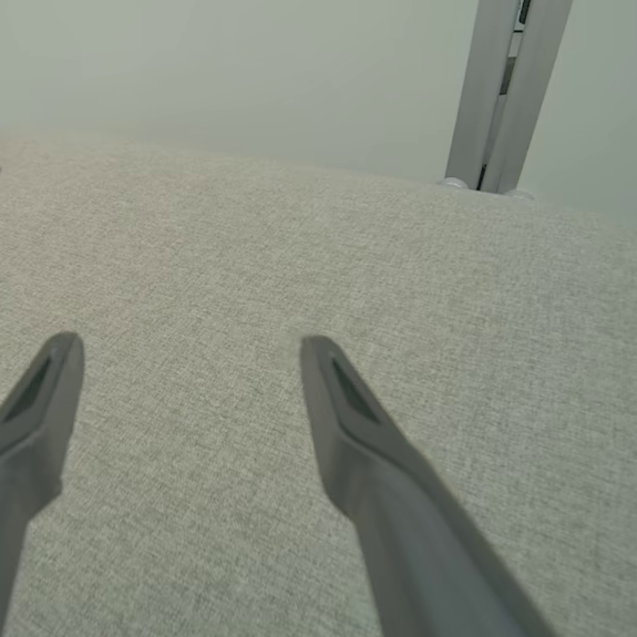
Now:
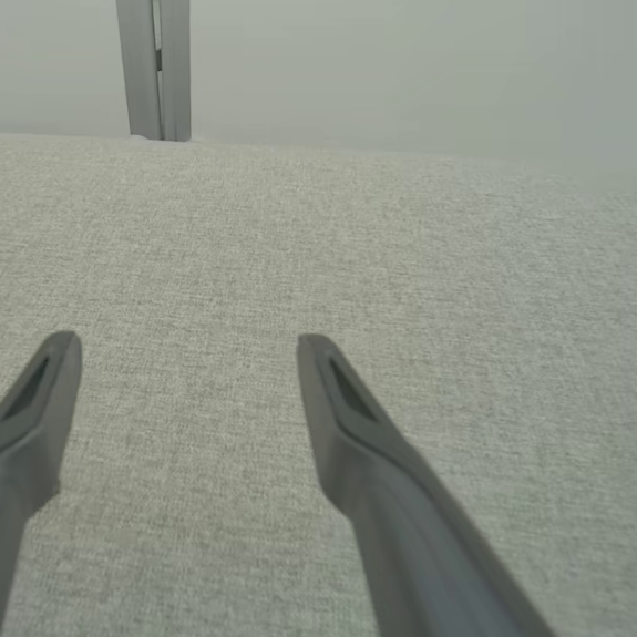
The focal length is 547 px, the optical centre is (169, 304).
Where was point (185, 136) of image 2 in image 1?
[508, 186]
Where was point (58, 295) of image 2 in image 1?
[545, 387]
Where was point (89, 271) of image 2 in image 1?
[571, 366]
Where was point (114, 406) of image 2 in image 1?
out of view
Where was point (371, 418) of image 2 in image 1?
on the gripper
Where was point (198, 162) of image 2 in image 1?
out of view
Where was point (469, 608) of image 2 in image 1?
on the gripper
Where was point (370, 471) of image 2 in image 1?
on the gripper
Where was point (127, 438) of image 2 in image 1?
out of view
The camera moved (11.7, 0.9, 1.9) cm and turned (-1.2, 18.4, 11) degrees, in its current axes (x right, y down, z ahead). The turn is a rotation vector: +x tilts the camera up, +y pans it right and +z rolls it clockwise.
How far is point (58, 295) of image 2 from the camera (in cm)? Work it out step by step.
Same point in image 1: (545, 387)
Lens distortion: too large to triangulate
Depth by eye ~ 21.6 cm
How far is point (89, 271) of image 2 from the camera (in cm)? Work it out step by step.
Same point in image 1: (571, 366)
Lens distortion: too large to triangulate
Depth by eye ~ 22.8 cm
